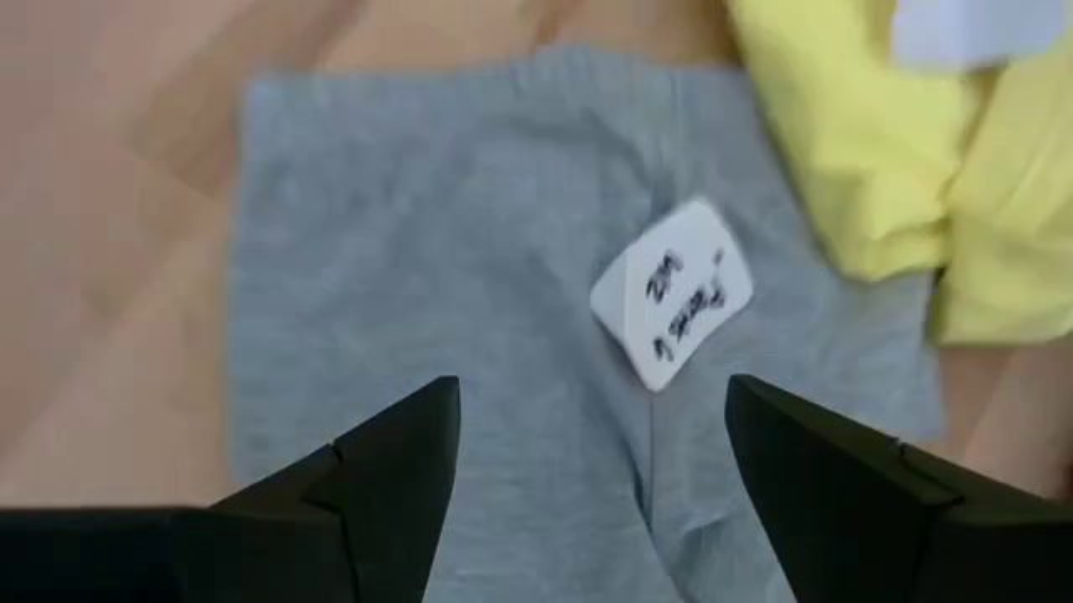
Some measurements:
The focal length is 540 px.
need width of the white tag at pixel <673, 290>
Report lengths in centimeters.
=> 3.3 cm
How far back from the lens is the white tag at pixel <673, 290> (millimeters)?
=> 147 mm
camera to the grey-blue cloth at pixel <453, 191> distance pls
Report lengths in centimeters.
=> 14.5 cm
